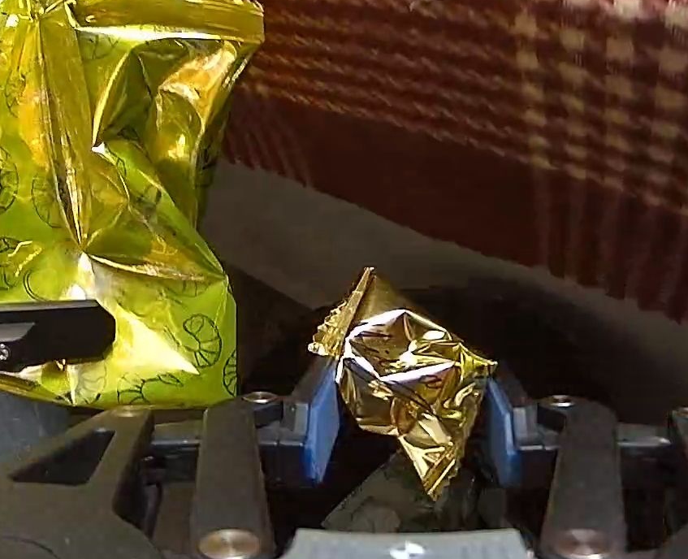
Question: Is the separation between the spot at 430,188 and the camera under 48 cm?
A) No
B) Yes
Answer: B) Yes

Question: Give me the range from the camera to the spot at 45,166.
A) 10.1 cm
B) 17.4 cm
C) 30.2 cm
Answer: B) 17.4 cm

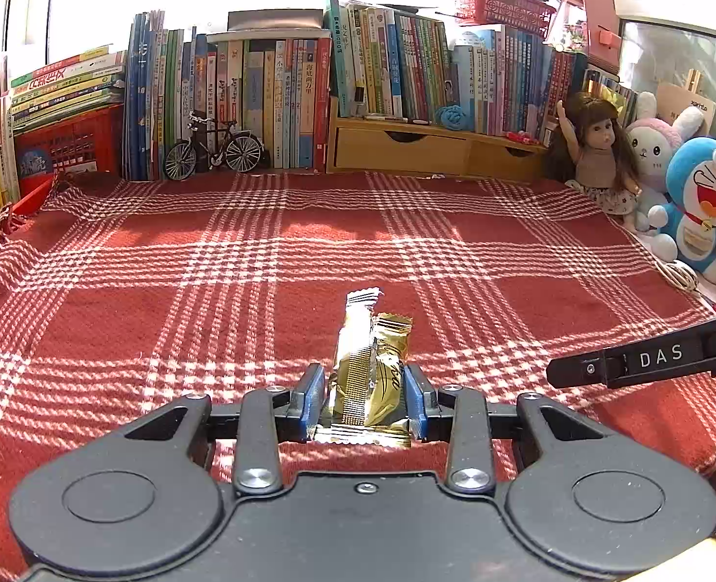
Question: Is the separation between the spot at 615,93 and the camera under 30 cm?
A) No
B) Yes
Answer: A) No

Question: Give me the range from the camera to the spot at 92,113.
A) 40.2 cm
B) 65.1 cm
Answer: A) 40.2 cm

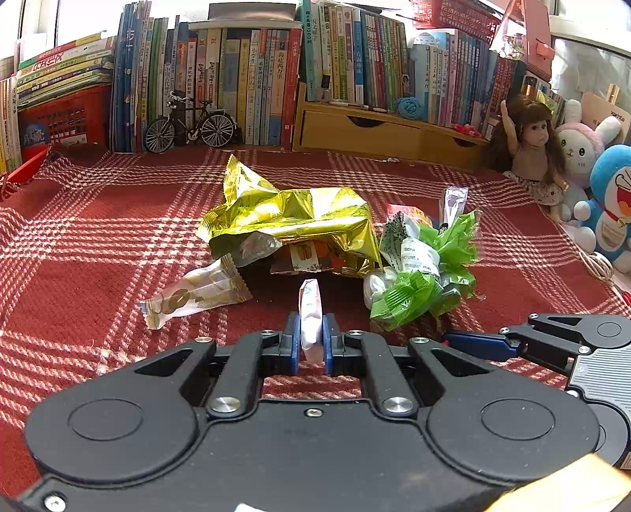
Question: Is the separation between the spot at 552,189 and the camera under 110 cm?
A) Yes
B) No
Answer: A) Yes

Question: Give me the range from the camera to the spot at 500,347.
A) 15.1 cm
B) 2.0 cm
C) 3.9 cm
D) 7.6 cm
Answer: A) 15.1 cm

